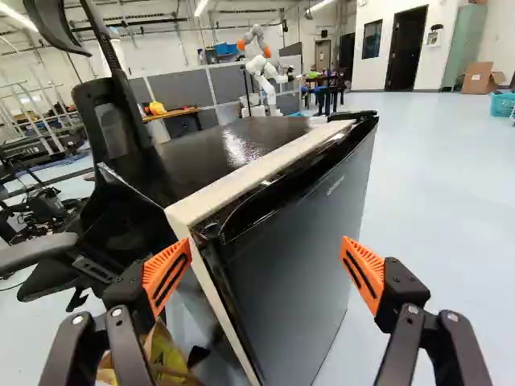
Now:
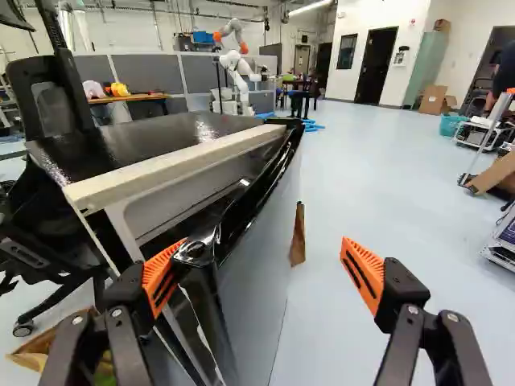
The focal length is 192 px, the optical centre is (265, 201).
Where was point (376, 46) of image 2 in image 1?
[404, 29]
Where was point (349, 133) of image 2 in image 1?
[385, 124]
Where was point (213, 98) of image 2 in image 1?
[242, 105]
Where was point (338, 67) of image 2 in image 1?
[363, 56]
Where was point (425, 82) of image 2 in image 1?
[465, 60]
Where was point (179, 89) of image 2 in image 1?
[209, 101]
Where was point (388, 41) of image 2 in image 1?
[417, 22]
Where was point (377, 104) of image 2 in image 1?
[412, 89]
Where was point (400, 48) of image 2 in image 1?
[432, 28]
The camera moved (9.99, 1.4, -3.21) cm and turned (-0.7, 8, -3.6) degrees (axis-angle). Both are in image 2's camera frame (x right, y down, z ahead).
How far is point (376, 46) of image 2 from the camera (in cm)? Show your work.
Match in image 1: (404, 29)
Lens distortion: too large to triangulate
Depth ≈ 573.0 cm
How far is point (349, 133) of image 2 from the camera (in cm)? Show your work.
Match in image 1: (385, 124)
Lens distortion: small
With the camera's turn undone = (385, 124) rotated by (0.7, -8, 3.6) degrees = (355, 133)
Shift in x = 355 - 349 = 6 px, too small to triangulate
Depth ≈ 352.0 cm
